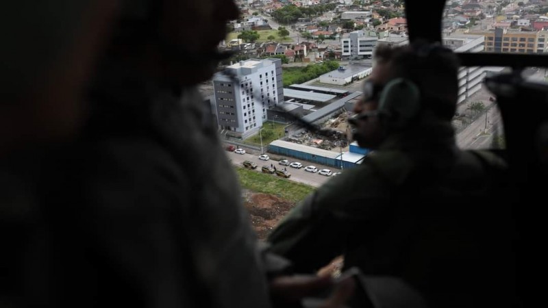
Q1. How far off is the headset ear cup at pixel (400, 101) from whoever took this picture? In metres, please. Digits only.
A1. 1.894

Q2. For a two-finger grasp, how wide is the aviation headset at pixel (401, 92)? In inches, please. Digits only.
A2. 6.4

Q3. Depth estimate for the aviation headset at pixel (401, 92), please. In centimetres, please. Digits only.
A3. 188.9

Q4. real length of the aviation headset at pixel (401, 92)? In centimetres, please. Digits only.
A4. 23.2

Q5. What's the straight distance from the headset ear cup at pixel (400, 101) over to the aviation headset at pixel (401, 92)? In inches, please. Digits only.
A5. 0.9

